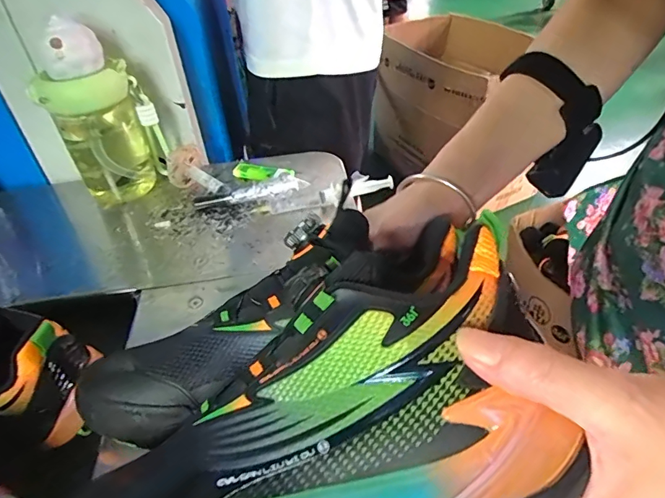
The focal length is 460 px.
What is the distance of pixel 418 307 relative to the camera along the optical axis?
0.192 m

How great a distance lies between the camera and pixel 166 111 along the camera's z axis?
0.568 metres

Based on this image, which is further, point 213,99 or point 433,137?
point 433,137

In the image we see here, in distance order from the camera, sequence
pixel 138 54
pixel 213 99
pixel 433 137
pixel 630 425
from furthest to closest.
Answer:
pixel 433 137 > pixel 213 99 > pixel 138 54 > pixel 630 425

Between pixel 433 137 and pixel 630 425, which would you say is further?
pixel 433 137

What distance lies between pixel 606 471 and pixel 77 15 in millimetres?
825

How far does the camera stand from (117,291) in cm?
46.2

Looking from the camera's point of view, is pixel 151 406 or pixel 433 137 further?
pixel 433 137

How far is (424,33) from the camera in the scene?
190.5 centimetres

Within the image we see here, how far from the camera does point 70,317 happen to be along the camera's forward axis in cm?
42.5

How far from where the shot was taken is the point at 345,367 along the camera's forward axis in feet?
0.626

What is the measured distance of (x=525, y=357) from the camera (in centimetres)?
16.9

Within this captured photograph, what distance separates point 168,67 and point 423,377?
55.4 centimetres

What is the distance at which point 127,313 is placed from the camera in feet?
1.458

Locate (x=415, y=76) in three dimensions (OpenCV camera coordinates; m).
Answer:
(0.281, -0.584, 1.555)

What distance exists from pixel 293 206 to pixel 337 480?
40.0cm

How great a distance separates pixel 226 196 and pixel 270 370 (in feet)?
1.252

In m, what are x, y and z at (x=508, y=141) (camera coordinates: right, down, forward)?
(0.130, -0.079, 0.341)

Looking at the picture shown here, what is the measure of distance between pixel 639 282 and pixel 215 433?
0.437 m

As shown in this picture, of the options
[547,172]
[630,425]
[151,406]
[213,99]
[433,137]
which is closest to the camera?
[630,425]

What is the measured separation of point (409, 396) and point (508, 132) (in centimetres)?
23.7

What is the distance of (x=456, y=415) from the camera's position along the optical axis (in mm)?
175

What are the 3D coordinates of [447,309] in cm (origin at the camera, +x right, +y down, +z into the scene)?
(4.8, 2.5, 19.3)
